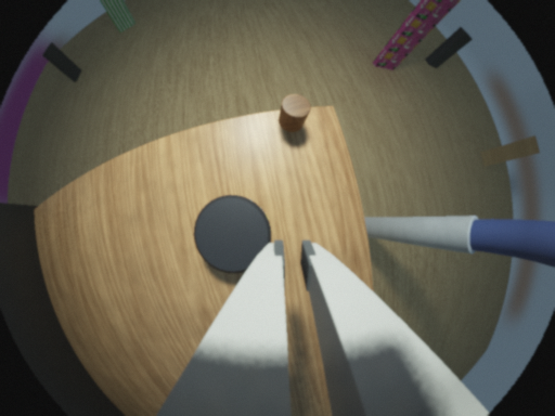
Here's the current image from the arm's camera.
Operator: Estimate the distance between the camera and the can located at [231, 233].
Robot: From where the picture was taken, the can located at [231, 233] is about 0.18 meters away.
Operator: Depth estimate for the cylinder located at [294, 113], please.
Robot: The depth of the cylinder located at [294, 113] is 0.19 meters.
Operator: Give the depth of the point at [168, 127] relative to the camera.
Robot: The distance from the camera to the point at [168, 127] comes out to 0.86 meters.
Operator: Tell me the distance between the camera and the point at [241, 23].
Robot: The distance from the camera to the point at [241, 23] comes out to 0.95 meters.
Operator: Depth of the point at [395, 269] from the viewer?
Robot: The depth of the point at [395, 269] is 0.95 meters.
